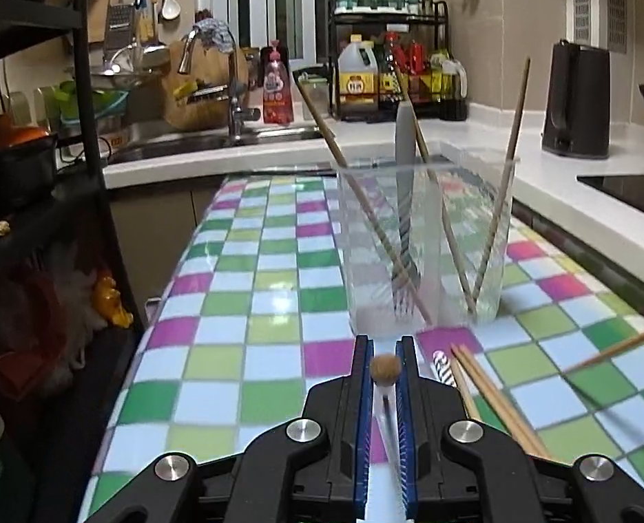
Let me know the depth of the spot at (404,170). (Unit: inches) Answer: Looks like 12.0 in.
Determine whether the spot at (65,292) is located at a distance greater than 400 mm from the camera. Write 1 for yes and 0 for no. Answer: 1
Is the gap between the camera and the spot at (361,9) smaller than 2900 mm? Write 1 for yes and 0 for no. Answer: 1
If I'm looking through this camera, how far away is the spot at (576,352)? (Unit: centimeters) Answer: 31.0 cm from the camera.
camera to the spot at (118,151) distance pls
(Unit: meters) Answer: About 1.217 m.
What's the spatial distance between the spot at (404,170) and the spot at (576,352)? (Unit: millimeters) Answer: I get 215 mm.
